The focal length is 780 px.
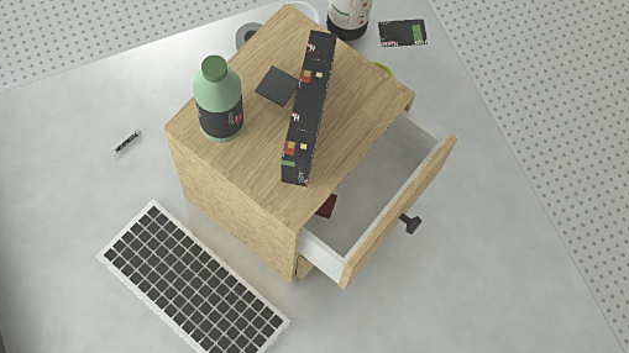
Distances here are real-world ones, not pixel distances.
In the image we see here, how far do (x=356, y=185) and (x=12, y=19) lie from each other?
1.735 meters

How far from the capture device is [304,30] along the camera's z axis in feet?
3.619

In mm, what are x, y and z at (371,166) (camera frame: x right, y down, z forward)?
(85, -16, 1173)

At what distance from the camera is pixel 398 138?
3.831 feet

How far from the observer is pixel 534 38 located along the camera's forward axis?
252.8 centimetres

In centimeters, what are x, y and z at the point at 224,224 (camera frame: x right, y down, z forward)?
(-14.4, 7.6, 124.5)

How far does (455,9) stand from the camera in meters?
2.554

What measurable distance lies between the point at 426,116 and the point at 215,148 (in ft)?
1.554

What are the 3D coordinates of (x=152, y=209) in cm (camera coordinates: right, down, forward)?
(-26.3, 5.3, 126.3)

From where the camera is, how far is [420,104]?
137.5 cm

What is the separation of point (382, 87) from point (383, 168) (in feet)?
0.484

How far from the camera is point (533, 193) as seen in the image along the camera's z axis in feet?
4.348

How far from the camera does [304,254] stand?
111.1 cm

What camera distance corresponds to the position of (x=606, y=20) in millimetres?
2567

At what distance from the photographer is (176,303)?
47.69 inches
